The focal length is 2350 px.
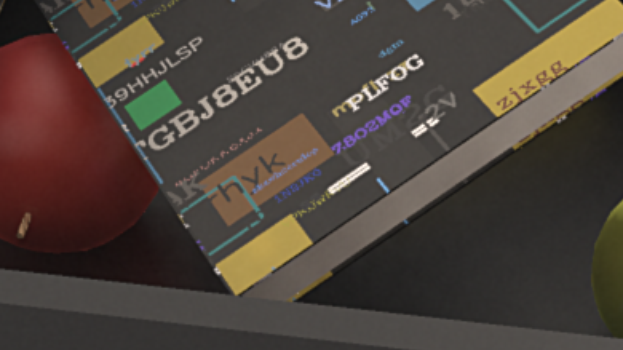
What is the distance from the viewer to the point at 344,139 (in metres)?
0.725

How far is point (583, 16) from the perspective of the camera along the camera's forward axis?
28.21 inches

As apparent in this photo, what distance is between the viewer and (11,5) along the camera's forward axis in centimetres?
98.7

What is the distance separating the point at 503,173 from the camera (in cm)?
90.2

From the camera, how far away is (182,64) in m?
0.784

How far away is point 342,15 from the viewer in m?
0.767
